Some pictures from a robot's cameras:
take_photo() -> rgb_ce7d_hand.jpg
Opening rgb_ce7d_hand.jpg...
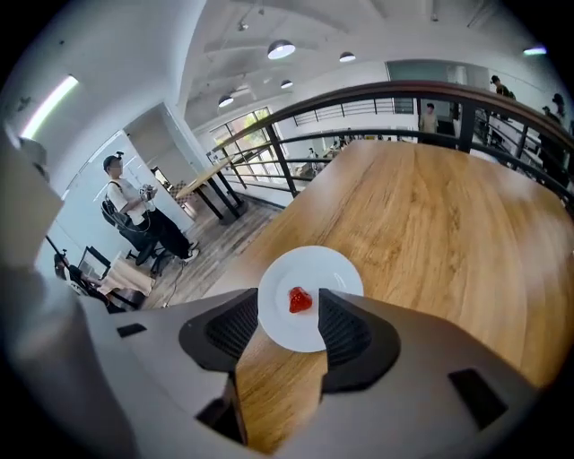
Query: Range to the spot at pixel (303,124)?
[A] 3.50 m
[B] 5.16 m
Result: [B] 5.16 m
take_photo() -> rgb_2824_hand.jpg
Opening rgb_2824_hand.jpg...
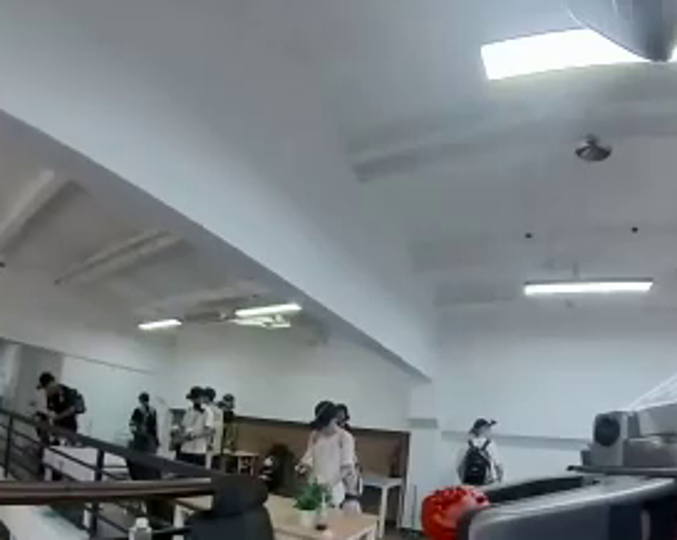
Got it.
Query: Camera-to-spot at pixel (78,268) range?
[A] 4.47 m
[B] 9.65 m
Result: [A] 4.47 m
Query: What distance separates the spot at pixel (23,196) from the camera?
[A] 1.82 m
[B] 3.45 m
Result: [B] 3.45 m
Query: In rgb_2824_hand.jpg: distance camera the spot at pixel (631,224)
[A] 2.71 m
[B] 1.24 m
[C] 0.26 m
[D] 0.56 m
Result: [A] 2.71 m
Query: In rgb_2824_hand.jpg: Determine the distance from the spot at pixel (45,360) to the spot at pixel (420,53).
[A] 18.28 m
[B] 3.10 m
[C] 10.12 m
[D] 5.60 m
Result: [D] 5.60 m
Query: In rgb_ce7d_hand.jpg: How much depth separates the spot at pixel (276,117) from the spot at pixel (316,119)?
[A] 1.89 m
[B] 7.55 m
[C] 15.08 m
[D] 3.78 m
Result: [D] 3.78 m
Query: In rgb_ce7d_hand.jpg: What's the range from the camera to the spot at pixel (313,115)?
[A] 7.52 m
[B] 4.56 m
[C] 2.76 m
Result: [B] 4.56 m
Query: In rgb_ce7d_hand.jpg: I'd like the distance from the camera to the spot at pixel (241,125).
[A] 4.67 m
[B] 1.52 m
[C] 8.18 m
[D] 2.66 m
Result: [A] 4.67 m
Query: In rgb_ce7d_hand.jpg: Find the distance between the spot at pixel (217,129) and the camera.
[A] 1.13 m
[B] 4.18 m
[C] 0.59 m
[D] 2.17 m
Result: [B] 4.18 m
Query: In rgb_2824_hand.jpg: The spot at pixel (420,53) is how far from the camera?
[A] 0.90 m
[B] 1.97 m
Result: [B] 1.97 m
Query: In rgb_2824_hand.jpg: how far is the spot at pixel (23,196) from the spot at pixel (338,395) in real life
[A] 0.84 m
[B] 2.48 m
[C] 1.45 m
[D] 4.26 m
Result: [D] 4.26 m
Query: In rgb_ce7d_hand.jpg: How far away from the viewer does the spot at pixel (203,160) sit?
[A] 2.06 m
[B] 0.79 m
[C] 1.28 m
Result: [A] 2.06 m
